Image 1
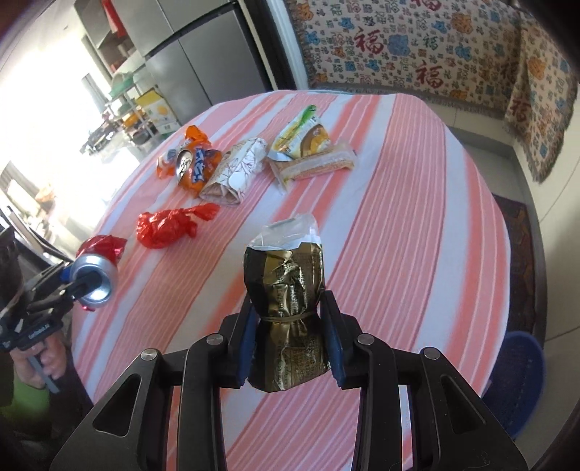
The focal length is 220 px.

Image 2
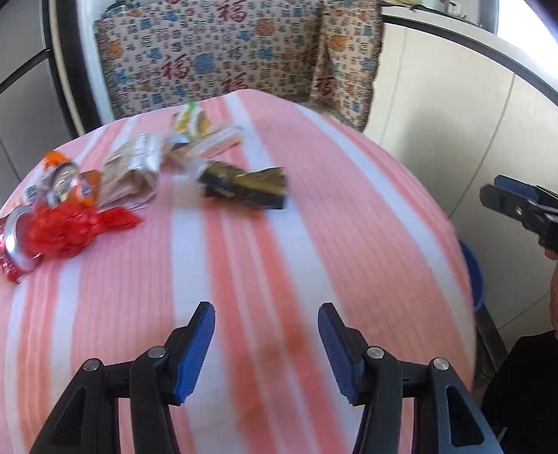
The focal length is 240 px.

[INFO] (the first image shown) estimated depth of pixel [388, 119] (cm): 26.7
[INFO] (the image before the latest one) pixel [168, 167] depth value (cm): 31.0
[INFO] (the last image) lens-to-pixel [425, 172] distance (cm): 67.7
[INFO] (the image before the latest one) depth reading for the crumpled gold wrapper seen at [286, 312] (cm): 9.5
